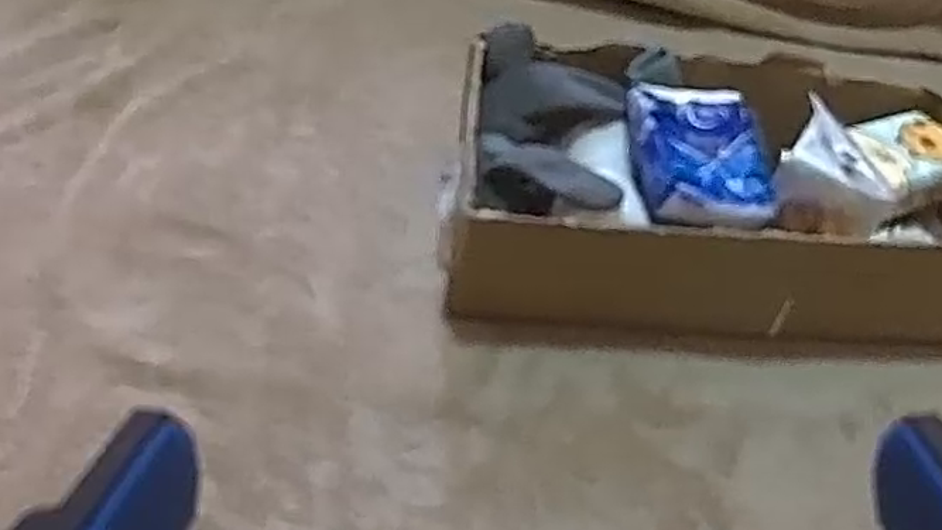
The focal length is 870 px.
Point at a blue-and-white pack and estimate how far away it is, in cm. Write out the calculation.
Pixel: (695, 144)
Opposite edges: (630, 152), (769, 160)
Span in pixels = √((769 − 630)² + (160 − 152)²) = 139 px
Physical span ≈ 6.4 cm
Depth = focal length × physical span ÷ span in pixels = 870 × 6.4 ÷ 139 = 40.1 cm
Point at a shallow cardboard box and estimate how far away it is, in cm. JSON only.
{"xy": [562, 272], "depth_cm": 34.7}
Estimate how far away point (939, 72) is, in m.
0.591
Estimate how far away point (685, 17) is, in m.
0.588
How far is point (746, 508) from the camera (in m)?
0.322
